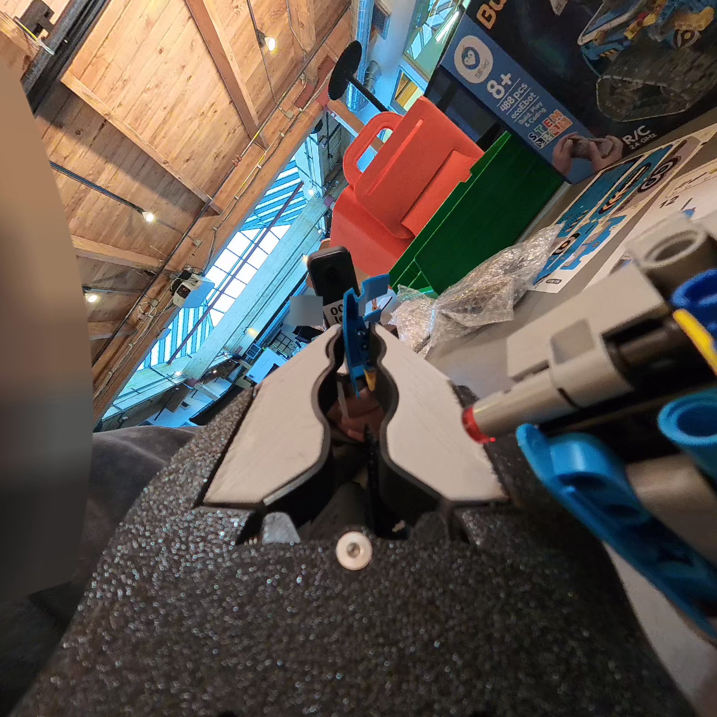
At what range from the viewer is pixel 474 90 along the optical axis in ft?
1.17

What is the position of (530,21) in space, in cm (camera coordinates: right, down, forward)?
(15.5, -30.4, 27.1)

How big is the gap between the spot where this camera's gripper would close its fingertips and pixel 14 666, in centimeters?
28.3

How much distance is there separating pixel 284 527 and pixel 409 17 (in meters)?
6.12

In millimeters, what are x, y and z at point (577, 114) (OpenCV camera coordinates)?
(230, -255, 315)

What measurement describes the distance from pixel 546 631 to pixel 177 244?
18.907 feet

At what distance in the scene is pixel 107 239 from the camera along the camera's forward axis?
3636mm

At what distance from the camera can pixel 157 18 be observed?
2.50 metres

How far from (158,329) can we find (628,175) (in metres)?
5.76

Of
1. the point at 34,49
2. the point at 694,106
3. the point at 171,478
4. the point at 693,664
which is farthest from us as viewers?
the point at 34,49

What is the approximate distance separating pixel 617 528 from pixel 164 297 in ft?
18.47

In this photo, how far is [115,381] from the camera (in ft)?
15.81

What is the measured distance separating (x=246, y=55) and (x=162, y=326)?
378.8 centimetres

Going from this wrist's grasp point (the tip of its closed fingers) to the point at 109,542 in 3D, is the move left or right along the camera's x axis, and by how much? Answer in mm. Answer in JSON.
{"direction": "left", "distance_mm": 218}

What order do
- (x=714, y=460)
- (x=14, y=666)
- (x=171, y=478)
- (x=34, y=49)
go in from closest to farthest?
(x=714, y=460), (x=171, y=478), (x=14, y=666), (x=34, y=49)

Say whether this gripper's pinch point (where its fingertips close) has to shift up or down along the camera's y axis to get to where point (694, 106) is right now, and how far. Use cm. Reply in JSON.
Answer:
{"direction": "up", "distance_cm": 20.1}

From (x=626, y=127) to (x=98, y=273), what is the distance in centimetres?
510.6

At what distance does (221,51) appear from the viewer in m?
2.99

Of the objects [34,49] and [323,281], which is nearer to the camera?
[323,281]

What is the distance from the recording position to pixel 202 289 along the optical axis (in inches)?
182.76

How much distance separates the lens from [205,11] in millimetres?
2571

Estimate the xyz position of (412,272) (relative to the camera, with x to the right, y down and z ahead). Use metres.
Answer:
(0.111, -0.176, 0.614)

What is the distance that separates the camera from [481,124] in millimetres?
1021

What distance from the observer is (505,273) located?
30.4 cm

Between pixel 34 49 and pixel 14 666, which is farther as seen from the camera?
pixel 34 49

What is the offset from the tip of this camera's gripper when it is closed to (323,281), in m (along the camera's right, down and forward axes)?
(-0.034, -0.063, 0.153)

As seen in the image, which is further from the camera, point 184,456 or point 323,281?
point 323,281
